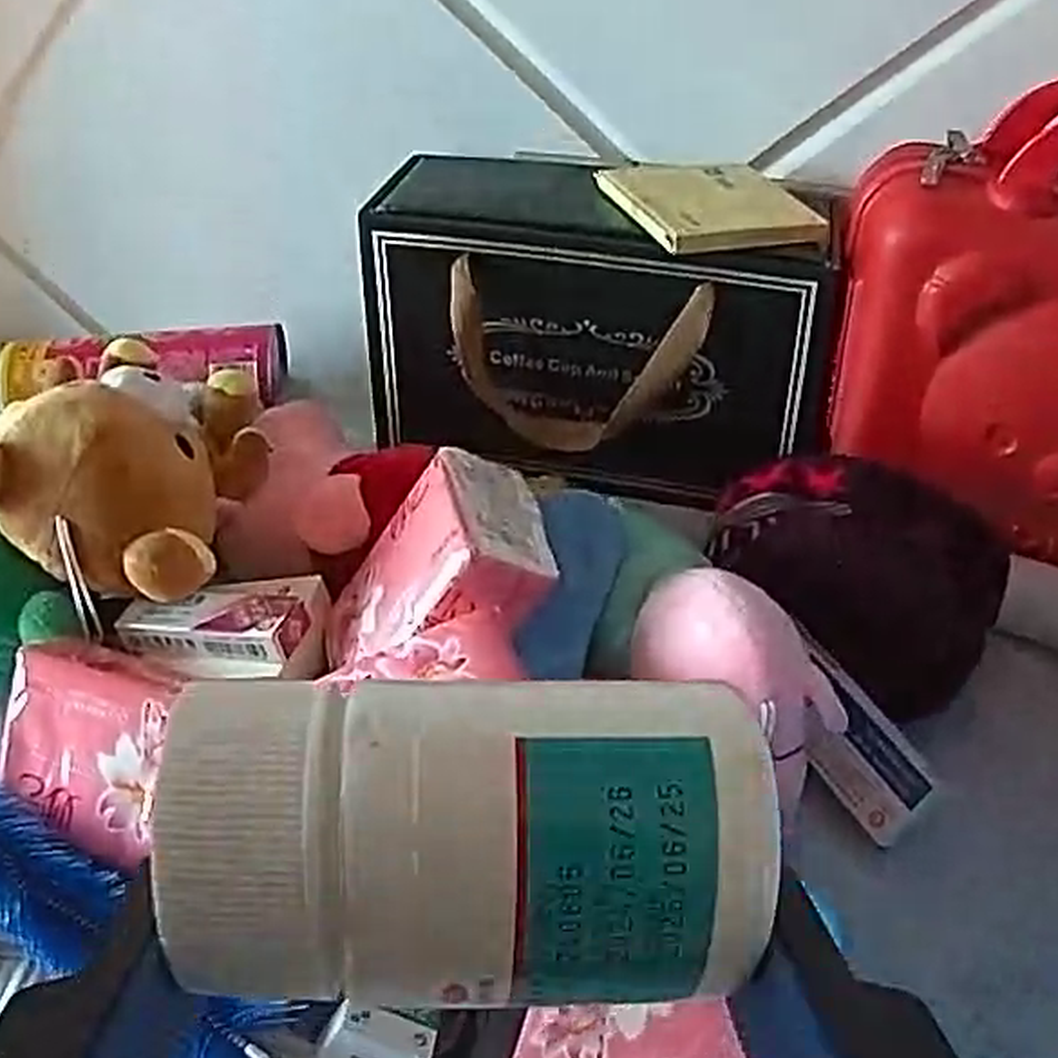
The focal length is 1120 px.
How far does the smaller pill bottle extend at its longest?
2.3 inches.
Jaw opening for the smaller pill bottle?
1.2 inches.
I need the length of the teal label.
1.0 inches.
